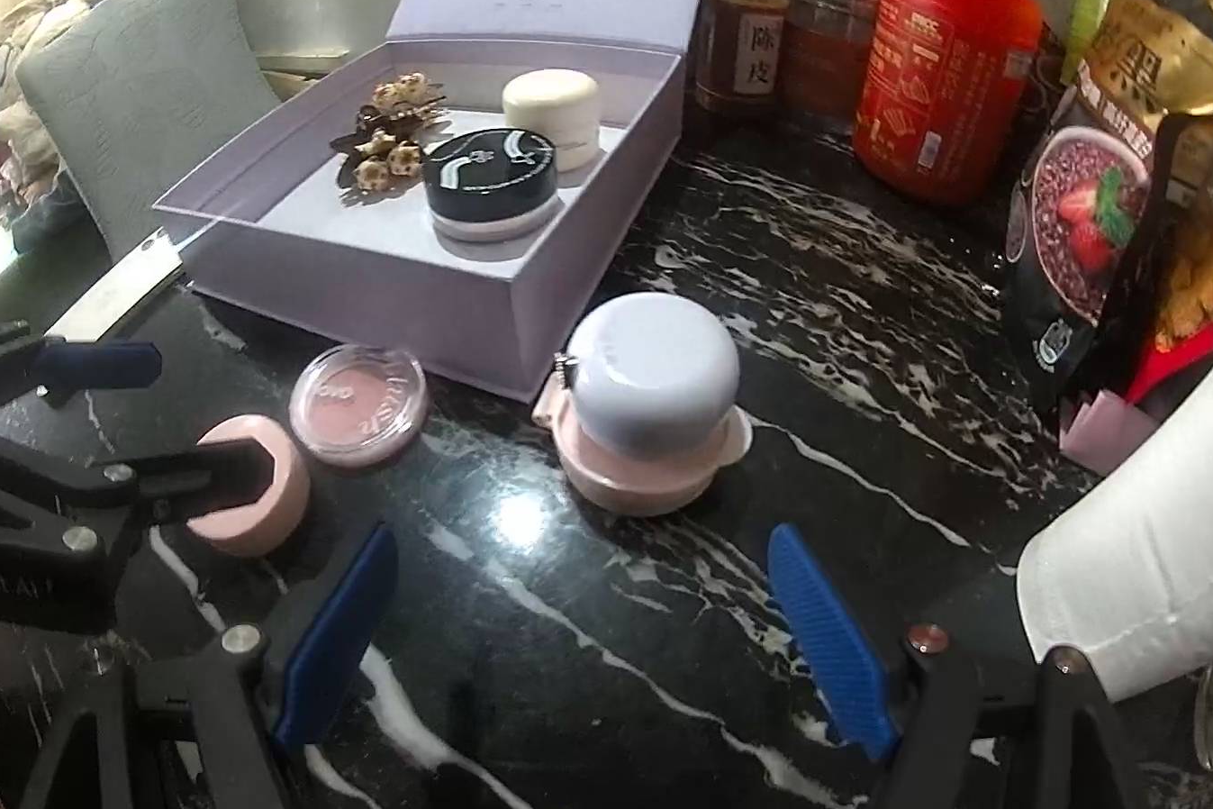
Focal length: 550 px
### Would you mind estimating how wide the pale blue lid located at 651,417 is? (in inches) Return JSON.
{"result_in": 1.9}

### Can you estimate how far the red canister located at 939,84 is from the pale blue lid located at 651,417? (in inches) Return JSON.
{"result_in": 10.5}

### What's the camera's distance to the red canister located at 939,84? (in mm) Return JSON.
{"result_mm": 232}

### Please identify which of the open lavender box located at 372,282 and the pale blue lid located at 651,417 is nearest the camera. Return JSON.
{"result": "pale blue lid"}

